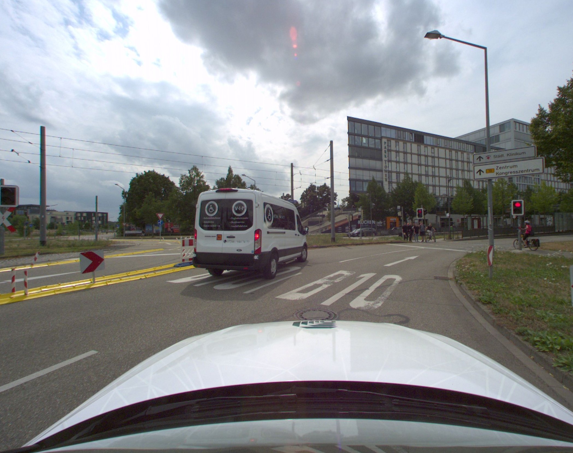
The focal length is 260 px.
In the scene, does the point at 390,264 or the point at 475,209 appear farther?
the point at 475,209

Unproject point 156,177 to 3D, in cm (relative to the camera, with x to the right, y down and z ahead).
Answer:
(-3158, -1205, 6817)

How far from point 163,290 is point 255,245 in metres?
2.46

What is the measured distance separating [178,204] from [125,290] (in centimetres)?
4362

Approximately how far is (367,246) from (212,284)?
13.8 meters

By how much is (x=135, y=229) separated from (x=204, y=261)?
232 feet

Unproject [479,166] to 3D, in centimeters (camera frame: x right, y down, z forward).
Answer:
(880, -268, 1116)

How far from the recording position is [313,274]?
28.0 ft

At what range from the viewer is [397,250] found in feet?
51.6

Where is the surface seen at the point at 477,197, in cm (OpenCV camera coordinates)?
(4565, -678, 5880)

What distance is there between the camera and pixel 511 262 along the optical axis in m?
9.26

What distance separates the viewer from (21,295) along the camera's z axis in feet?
20.1

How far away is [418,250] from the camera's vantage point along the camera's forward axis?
16108 millimetres

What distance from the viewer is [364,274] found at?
8369 millimetres

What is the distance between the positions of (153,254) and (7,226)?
6018 mm

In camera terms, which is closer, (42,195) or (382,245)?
(382,245)

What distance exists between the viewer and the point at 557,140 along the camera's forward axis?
14.2 m

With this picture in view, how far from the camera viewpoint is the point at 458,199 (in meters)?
44.1

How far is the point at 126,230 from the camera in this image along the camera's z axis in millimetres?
68486

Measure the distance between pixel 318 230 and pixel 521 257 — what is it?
5131cm

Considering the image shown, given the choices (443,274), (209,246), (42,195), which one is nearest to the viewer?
(209,246)

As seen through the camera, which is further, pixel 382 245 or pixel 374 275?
pixel 382 245

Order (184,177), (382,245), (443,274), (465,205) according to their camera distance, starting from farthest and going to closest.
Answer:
1. (184,177)
2. (465,205)
3. (382,245)
4. (443,274)
